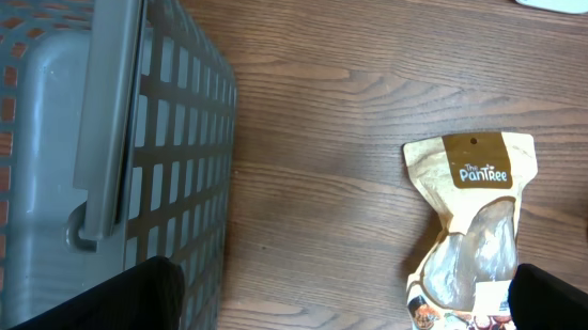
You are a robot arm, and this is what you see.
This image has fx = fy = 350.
**Question:** How far off are the gripper fingertips from the packet? (in millimetres)
**Answer:** Estimated at 312mm.

**Question:** Should the end effector go left or right so it's aligned with the grey basket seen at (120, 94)?
**Answer:** Left.

**Question:** From the wrist camera's point of view, how high or low is the grey basket relative to the gripper's aim? (in millimetres)
**Answer:** Should be 32mm up.

